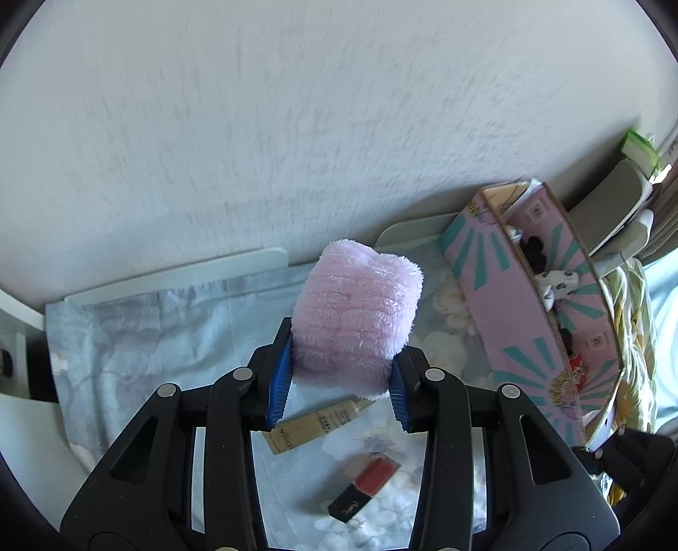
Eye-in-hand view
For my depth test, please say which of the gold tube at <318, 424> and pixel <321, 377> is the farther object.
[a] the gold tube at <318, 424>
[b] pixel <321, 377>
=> [a] the gold tube at <318, 424>
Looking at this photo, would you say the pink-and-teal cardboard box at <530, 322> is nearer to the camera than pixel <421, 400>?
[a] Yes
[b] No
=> [b] No
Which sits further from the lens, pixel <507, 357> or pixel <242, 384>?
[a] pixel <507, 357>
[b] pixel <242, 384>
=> [a] pixel <507, 357>
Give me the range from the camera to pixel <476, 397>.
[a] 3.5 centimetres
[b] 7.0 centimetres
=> [b] 7.0 centimetres
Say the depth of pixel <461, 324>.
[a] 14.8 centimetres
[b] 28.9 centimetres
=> [b] 28.9 centimetres
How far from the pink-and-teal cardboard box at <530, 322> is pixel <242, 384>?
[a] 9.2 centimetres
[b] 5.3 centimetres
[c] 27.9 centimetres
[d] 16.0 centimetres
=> [c] 27.9 centimetres
